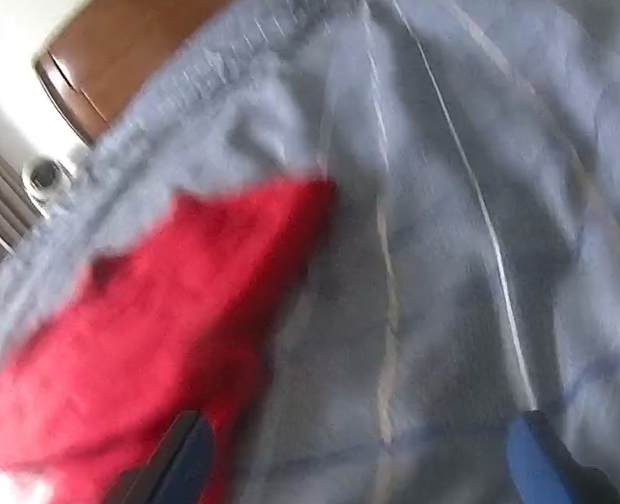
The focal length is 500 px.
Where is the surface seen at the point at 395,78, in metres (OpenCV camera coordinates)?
(0.064, -0.135, 0.369)

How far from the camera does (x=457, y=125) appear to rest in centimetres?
26.9

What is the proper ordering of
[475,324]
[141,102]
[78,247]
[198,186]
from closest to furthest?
[475,324], [198,186], [78,247], [141,102]

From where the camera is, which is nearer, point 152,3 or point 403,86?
point 403,86

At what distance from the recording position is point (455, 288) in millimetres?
182

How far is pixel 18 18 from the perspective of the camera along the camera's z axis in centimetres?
203.3

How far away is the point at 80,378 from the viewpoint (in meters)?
0.310

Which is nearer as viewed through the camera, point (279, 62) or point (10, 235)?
point (279, 62)

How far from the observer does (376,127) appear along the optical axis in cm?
32.8

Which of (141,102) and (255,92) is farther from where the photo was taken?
(141,102)

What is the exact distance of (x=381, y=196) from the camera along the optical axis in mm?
263

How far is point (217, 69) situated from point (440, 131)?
4.127 ft

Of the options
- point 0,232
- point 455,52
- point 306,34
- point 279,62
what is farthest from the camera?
point 0,232

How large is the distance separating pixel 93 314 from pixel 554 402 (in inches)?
14.48

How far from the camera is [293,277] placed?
260mm

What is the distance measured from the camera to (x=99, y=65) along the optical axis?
2.005 meters

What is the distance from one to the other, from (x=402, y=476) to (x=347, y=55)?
0.514 meters

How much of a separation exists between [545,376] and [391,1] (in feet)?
2.120

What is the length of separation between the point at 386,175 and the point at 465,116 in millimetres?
60

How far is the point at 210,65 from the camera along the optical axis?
4.712 ft

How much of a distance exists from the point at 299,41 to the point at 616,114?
3.025 ft

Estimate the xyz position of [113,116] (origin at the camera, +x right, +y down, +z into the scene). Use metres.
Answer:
(-0.905, -0.623, 2.115)

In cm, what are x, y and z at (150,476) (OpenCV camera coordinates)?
(-3.1, 4.2, 8.5)
